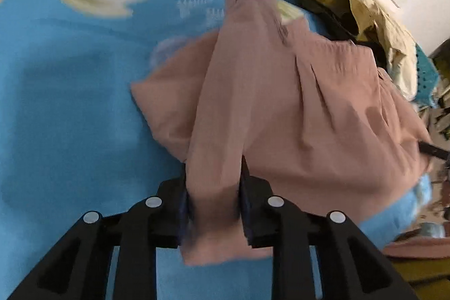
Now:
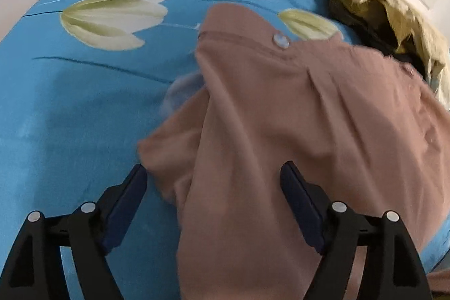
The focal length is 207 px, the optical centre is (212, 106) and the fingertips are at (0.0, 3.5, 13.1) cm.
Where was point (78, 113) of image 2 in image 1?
[73, 65]
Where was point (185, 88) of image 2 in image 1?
[168, 49]
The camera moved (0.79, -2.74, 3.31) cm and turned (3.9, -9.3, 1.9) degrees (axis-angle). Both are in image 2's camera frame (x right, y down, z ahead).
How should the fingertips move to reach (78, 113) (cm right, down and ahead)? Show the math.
Same point in image 1: (73, 65)
Lens distortion: too large to triangulate
Estimated depth ≈ 13.9 cm
Right of the camera ≈ -10.7 cm
Down from the camera ≈ 0.5 cm
From the fingertips = (right, down, depth) - fingertips = (-10.7, 0.5, 13.9) - (0.0, 3.5, 13.1) = (-10.7, -3.0, 0.8) cm
Would closing now pinch that exact spot? no
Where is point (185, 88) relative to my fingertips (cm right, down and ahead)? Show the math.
Same point in image 1: (168, 49)
Lens distortion: too large to triangulate
Estimated depth ≈ 17.1 cm
Right of the camera = (x - centre x) × depth / focal length = (185 - 212) × 17.1 / 207 = -2.2 cm
Down from the camera = (y - centre y) × depth / focal length = (88 - 106) × 17.1 / 207 = -1.5 cm
From the fingertips = (right, down, depth) - fingertips = (-2.2, -1.5, 17.1) - (0.0, 3.5, 13.1) = (-2.2, -5.0, 4.0) cm
Would closing now pinch that exact spot? no
